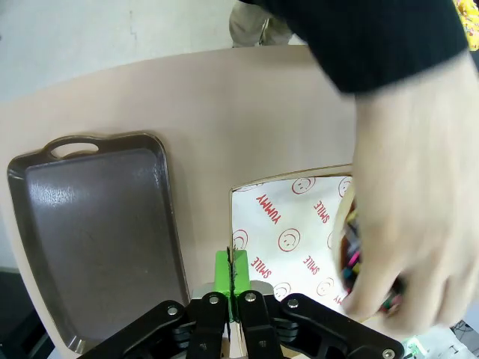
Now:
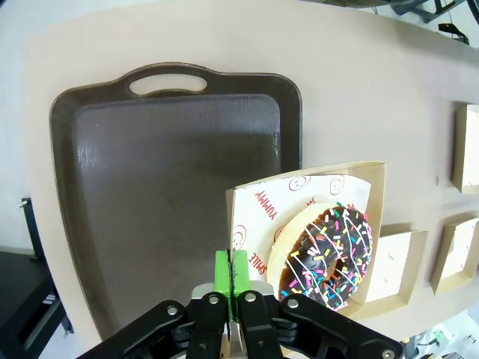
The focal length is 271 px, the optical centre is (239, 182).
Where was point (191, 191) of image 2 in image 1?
[102, 226]
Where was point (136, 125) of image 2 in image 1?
[61, 179]
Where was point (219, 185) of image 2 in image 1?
[120, 221]
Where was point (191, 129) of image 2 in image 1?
[95, 181]
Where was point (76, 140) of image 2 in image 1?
[28, 191]
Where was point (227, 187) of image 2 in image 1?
[126, 223]
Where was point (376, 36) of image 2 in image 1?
[251, 69]
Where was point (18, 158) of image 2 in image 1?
hidden
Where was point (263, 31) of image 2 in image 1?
[140, 92]
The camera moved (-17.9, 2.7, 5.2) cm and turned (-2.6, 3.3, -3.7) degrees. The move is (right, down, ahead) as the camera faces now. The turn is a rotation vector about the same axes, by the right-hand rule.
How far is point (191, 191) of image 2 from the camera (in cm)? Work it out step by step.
Match in image 1: (102, 226)
Lens distortion: too large to triangulate
Depth by eye ≈ 31.4 cm
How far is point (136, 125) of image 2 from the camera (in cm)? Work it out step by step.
Match in image 1: (61, 179)
Lens distortion: too large to triangulate
Depth by eye ≈ 29.1 cm
